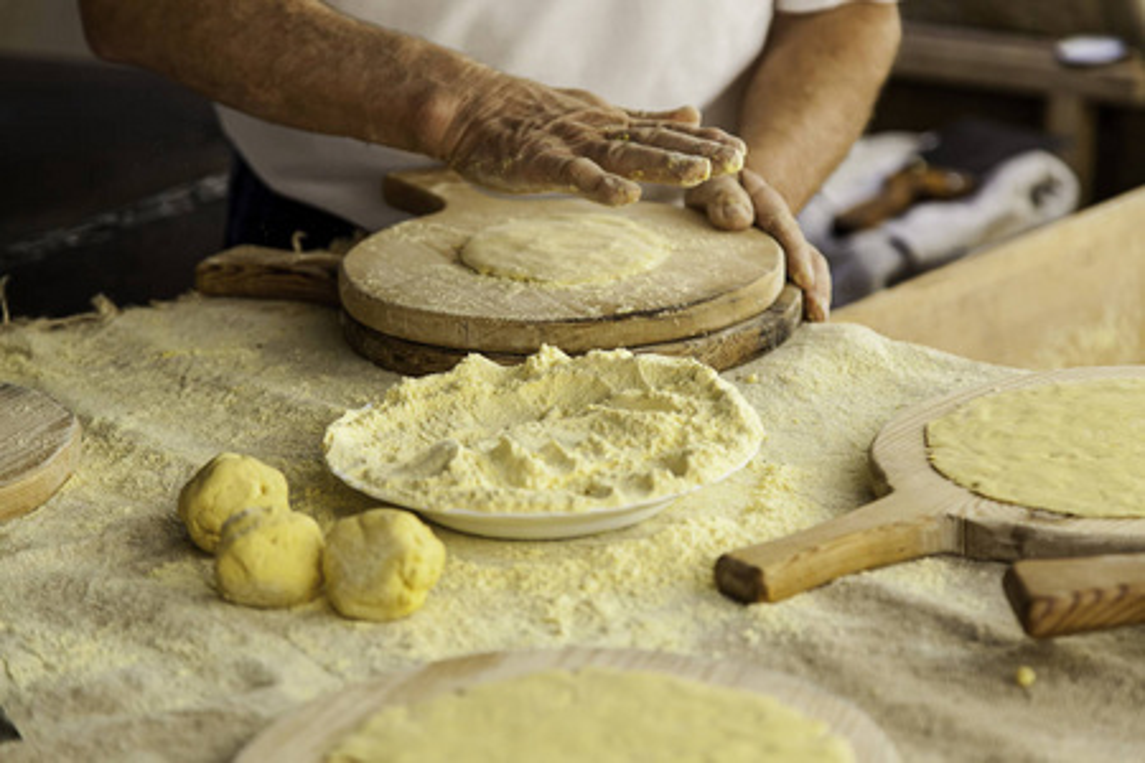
Tell me if the dough ball located at 380,565 would slide into a 0.1 metres opening without touching the sides.
Yes.
I need the actual distance from the wooden peel located at 507,314 to the dough disc on board located at 566,250, not the on-screen one. Use m.
About 0.10 metres, straight-line.
Camera-wise, the dough disc on board located at 566,250 or the dough ball located at 380,565, which is closer?
The dough ball is closer.
